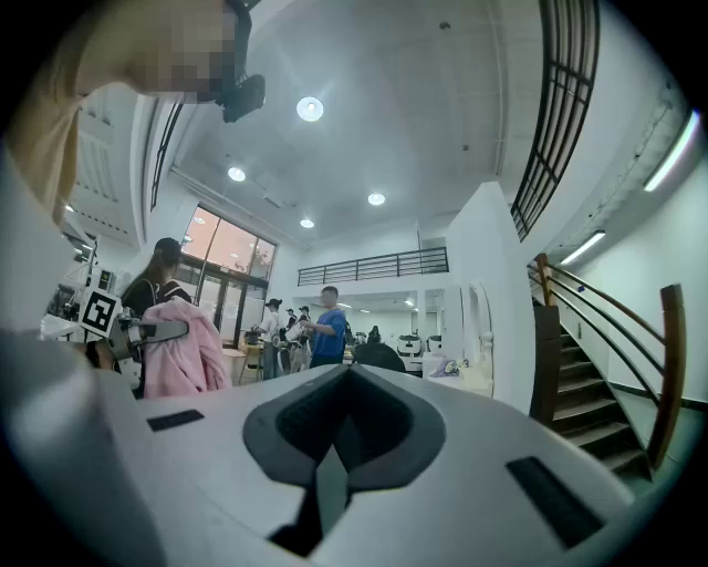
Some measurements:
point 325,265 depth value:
6.13 m
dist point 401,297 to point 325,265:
2.94 m
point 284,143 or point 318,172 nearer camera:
point 284,143
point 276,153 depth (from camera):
3.68 m
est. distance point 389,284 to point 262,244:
4.93 m
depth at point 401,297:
5.07 m
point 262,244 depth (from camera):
5.91 m
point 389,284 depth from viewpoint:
4.85 m
